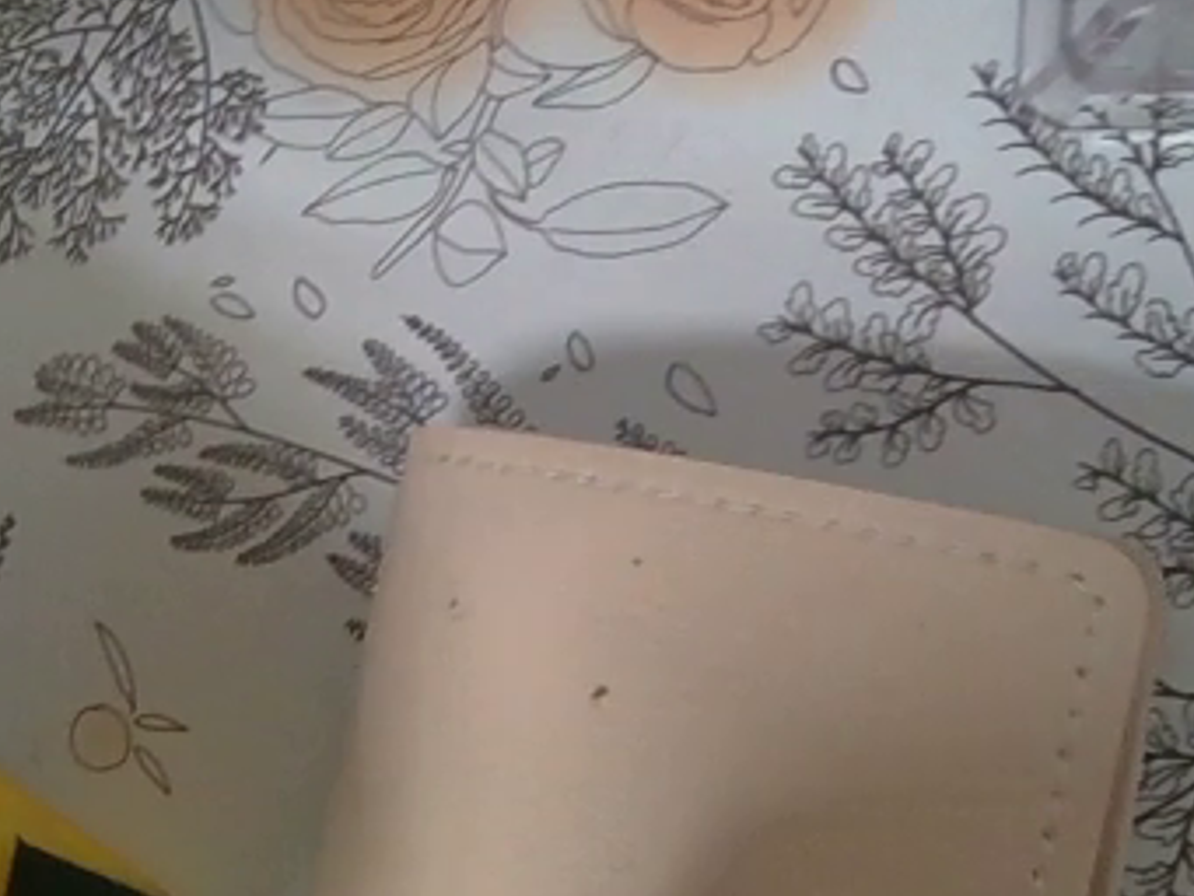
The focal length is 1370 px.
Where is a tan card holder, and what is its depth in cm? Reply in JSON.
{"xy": [786, 733], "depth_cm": 10.1}
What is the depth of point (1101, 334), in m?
0.132
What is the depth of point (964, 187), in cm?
13.8
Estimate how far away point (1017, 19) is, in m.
0.139
